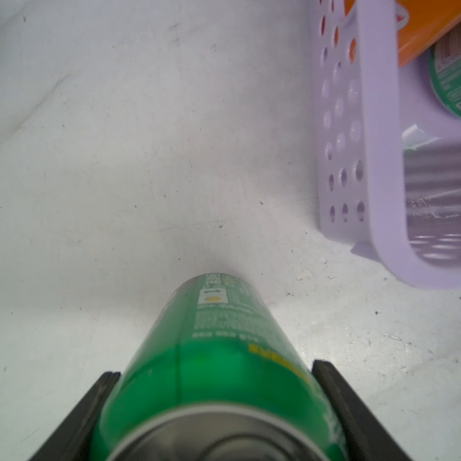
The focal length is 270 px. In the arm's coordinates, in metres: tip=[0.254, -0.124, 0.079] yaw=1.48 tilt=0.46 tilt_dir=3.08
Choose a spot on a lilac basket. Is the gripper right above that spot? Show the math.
Lilac basket: pixel (446, 210)
Going straight down, the gripper lands at: (202, 317)
Error right in the image ≈ 0.137 m
Error up in the image ≈ 0.060 m
Image right, in the arm's axes = (cos(yaw), sin(yaw)) = (cos(1.48), sin(1.48)) = (0.091, 0.996)
Image up, in the arm's axes = (-sin(yaw), cos(yaw)) = (-0.996, 0.091)
Move = error right × image right + error up × image up = 0.137 × (0.091, 0.996) + 0.060 × (-0.996, 0.091) = (-0.047, 0.142) m
Target = tip + move = (0.254, -0.124) + (-0.047, 0.142) = (0.207, 0.018) m
Distance to move = √((-0.047)² + 0.142²) = 0.150 m
Lined up (within 0.02 m)? 0.150 ≥ 0.02, so no
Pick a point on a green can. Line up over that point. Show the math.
Green can: pixel (214, 364)
Going straight down, the gripper lands at: (202, 317)
Error right in the image ≈ 0.004 m
Error up in the image ≈ 0.022 m, ignoring height (the point only appears below the landing spot because of the viewpoint)
Image right, in the arm's axes = (cos(yaw), sin(yaw)) = (cos(1.48), sin(1.48)) = (0.091, 0.996)
Image up, in the arm's axes = (-sin(yaw), cos(yaw)) = (-0.996, 0.091)
Move = error right × image right + error up × image up = 0.004 × (0.091, 0.996) + 0.022 × (-0.996, 0.091) = (-0.022, 0.006) m
Target = tip + move = (0.254, -0.124) + (-0.022, 0.006) = (0.232, -0.118) m
Distance to move = √((-0.022)² + 0.006²) = 0.023 m
Lined up already (within 0.02 m)? 0.023 ≥ 0.02, so no
